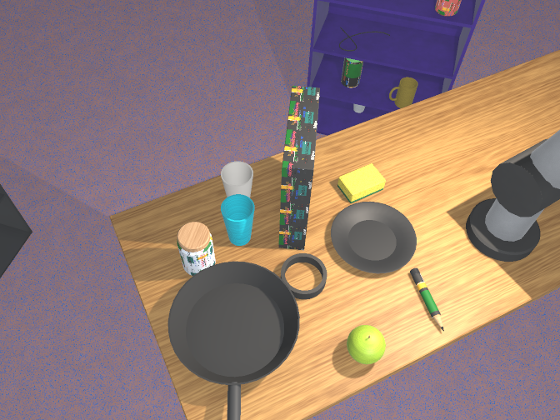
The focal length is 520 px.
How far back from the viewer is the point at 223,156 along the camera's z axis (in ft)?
7.676

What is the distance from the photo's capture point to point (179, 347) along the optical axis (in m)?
0.918

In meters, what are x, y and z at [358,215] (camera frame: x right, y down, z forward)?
(0.170, 0.012, 1.121)

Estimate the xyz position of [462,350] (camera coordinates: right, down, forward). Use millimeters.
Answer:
(644, 495, 1839)

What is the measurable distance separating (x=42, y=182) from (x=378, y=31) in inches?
61.94

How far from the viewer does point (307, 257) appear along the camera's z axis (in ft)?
3.429

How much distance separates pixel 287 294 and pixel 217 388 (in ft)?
0.693

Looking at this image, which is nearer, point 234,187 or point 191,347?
point 191,347

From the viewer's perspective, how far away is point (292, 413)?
2.914ft

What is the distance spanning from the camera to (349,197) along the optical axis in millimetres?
1141

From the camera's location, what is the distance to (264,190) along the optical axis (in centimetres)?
116.7

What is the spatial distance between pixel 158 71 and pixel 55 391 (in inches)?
64.70

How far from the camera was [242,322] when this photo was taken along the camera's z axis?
3.207ft

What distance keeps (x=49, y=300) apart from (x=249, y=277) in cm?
121.6

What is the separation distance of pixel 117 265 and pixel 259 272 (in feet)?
3.812

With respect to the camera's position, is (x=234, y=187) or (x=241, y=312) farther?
(x=234, y=187)

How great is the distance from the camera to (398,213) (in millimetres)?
1116

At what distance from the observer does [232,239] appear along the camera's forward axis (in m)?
1.063

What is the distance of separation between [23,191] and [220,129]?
0.910 metres

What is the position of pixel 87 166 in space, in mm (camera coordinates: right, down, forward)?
(-861, -196, 2288)
